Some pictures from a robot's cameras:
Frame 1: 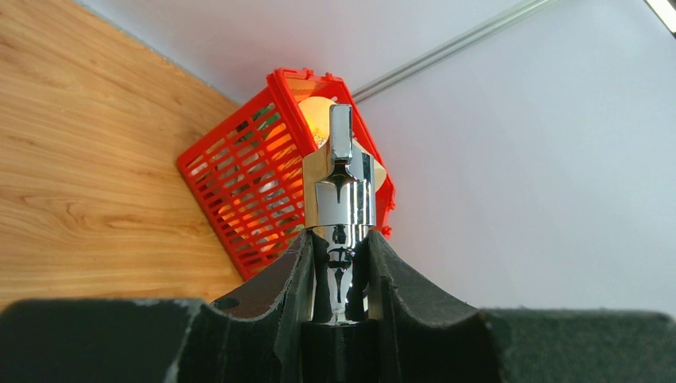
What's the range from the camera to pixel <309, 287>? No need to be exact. Depth: 11 cm.
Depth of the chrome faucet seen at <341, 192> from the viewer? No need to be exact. About 12 cm.
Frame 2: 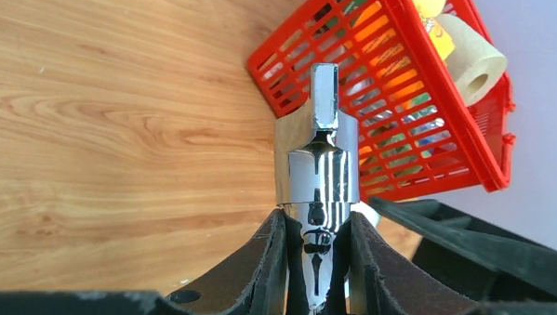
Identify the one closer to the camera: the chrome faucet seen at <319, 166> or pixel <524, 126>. The chrome faucet seen at <319, 166> is closer.
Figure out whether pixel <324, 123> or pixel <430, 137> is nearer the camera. Pretty sure it's pixel <324, 123>.
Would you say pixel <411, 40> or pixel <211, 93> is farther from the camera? Pixel <211, 93> is the more distant one.
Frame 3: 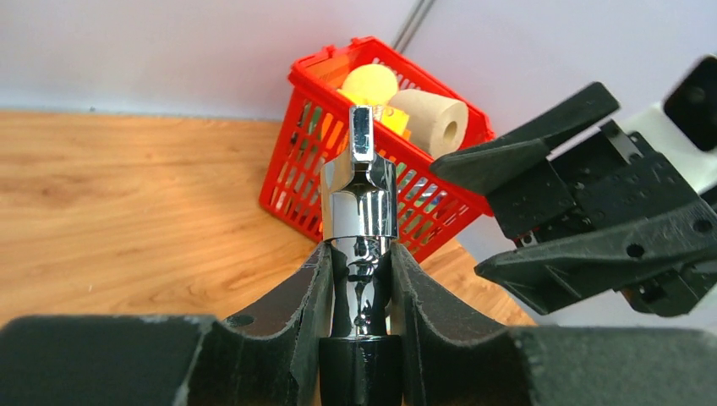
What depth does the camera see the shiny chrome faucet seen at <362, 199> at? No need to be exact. It's roughly 12 cm from the lens.
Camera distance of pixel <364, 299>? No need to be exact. 12 cm, roughly.
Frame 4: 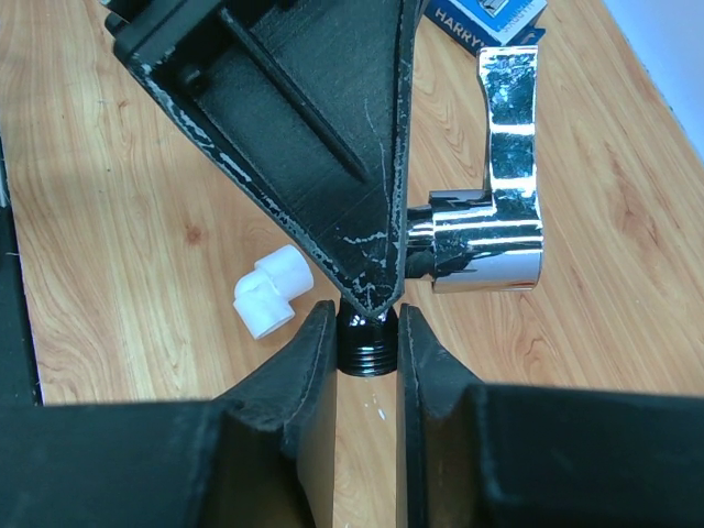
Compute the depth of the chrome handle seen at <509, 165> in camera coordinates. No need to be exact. Estimated at 12 cm.
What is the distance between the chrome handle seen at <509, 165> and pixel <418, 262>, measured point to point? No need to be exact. Looks like 3 cm.
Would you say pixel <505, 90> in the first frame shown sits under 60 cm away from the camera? no
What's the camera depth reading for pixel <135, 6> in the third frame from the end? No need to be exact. The camera is 46 cm from pixel <135, 6> in the third frame from the end.
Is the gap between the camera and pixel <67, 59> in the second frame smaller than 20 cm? no
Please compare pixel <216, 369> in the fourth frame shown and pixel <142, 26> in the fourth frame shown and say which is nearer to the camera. Going with pixel <142, 26> in the fourth frame shown.
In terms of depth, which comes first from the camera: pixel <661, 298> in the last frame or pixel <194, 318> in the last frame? Pixel <194, 318> in the last frame is in front.
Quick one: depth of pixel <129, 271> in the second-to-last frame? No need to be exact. It's 40 cm away.
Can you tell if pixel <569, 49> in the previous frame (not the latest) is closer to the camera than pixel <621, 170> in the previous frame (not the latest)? no
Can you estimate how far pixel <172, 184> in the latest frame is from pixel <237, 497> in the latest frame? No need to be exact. Roughly 38 cm in a straight line.
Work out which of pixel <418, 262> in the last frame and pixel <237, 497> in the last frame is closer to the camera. Pixel <237, 497> in the last frame is nearer the lens.
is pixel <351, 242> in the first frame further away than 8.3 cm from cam yes
